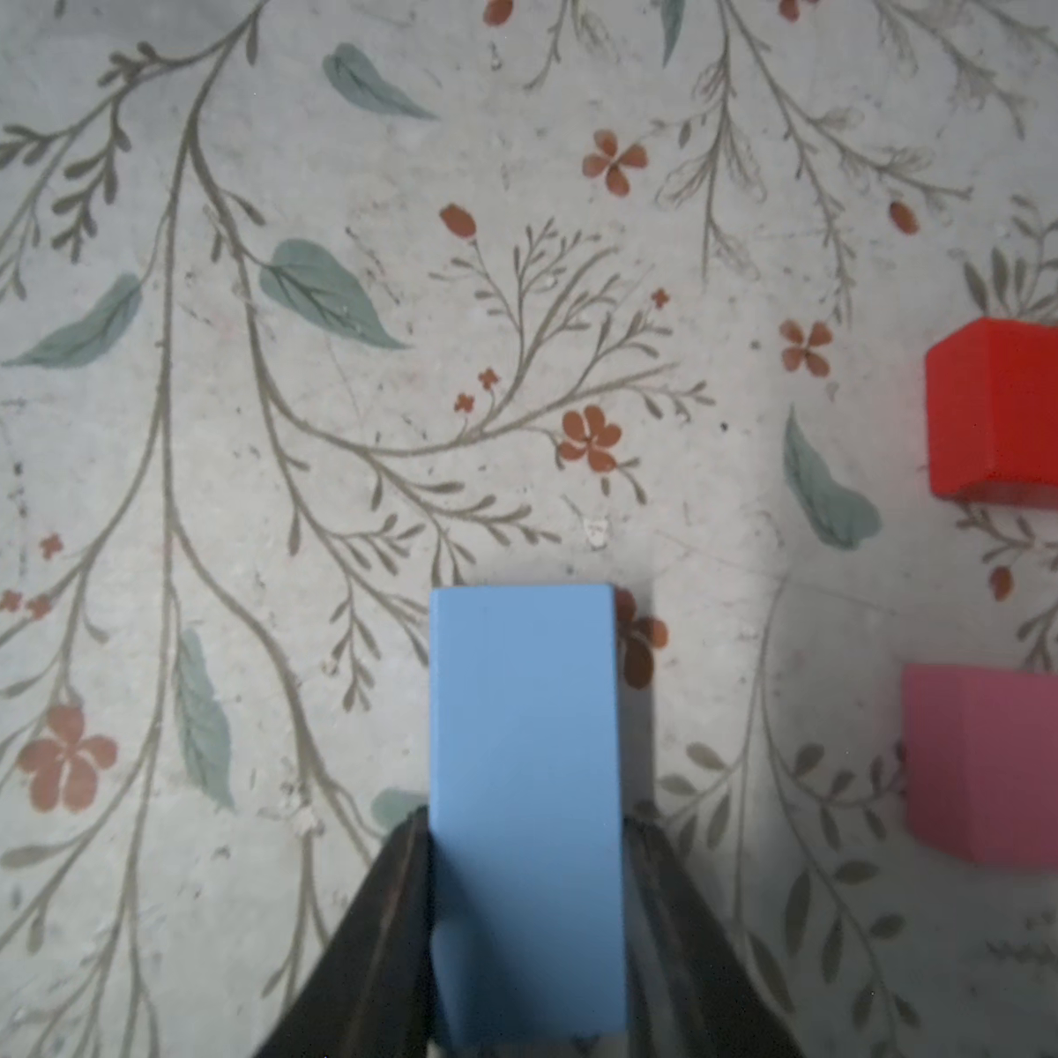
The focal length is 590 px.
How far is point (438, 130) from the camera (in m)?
0.12
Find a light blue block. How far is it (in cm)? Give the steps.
Position in the image: (529, 916)
Edges: (430, 818), (620, 812)
Size in the image = √((620 − 430)² + (818 − 812)²) = 190 px
True size ≈ 2.8 cm
Depth = focal length × true size ÷ size in the image = 590 × 2.8 ÷ 190 = 8.7 cm
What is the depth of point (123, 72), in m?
0.12
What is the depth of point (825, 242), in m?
0.13
